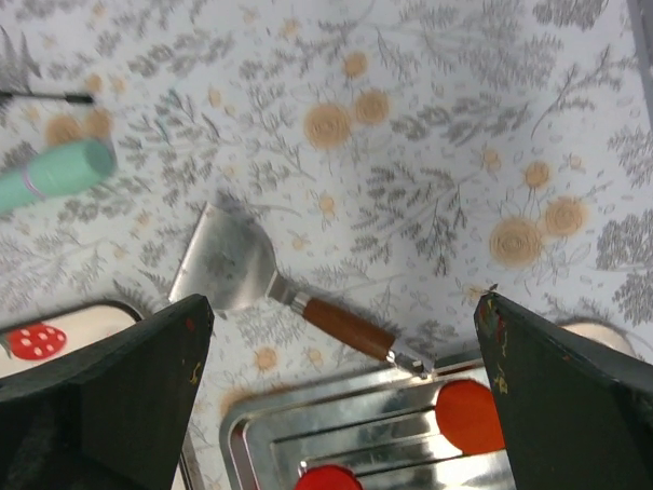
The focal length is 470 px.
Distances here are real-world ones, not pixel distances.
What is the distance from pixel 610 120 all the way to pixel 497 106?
8.4 cm

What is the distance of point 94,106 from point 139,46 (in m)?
0.071

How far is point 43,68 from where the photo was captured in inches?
18.13

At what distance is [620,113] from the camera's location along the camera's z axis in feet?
1.120

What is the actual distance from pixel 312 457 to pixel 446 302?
18.0 centimetres

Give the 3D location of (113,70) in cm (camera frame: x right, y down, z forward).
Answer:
(-19.8, -16.3, 44.2)

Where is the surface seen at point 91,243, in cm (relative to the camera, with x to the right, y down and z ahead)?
(-22.5, -0.2, 45.4)

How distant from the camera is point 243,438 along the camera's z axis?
0.422 m

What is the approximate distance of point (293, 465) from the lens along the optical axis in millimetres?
412

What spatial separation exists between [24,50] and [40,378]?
502mm

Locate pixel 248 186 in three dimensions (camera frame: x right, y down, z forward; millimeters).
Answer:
(-68, -52, 414)

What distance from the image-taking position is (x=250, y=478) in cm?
42.0

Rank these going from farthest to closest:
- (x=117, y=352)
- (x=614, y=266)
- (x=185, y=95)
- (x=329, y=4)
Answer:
1. (x=185, y=95)
2. (x=329, y=4)
3. (x=614, y=266)
4. (x=117, y=352)

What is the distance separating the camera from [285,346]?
411mm

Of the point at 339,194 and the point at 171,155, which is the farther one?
the point at 171,155

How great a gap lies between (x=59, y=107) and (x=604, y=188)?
0.491 m

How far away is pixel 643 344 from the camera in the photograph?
34.2 cm

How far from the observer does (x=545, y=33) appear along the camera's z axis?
1.157ft

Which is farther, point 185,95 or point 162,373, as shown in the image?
point 185,95

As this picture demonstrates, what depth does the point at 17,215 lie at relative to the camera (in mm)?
473

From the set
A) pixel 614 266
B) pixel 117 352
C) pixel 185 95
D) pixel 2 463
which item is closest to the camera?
pixel 2 463

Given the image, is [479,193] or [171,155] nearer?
[479,193]

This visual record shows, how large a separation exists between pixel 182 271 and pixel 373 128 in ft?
0.671
